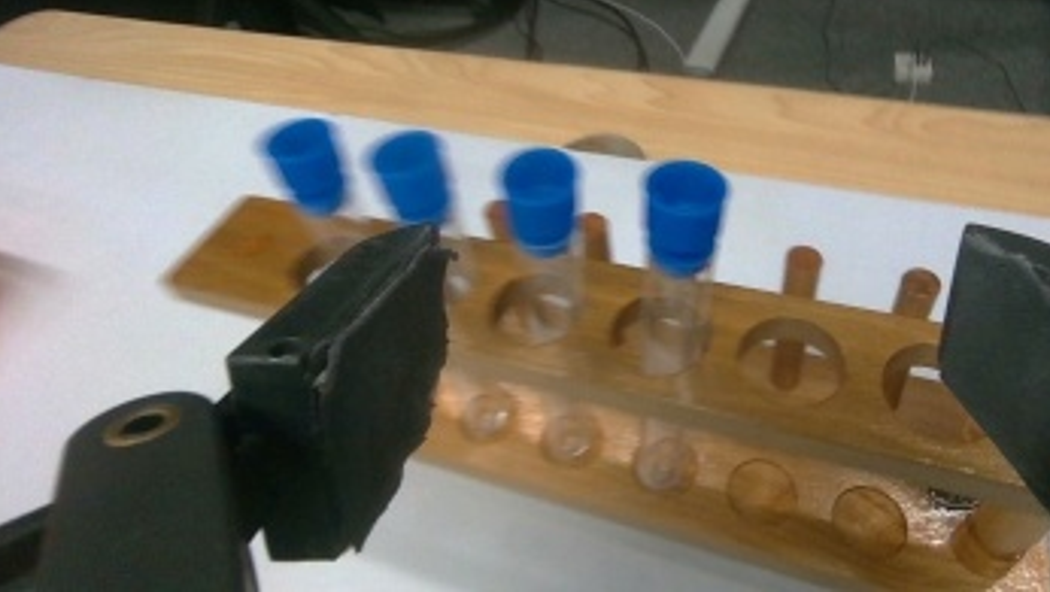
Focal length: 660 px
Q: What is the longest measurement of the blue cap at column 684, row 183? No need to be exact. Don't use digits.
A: One inch
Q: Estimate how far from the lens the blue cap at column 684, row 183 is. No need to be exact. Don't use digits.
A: Five inches
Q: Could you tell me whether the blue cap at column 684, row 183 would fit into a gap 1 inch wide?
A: Yes
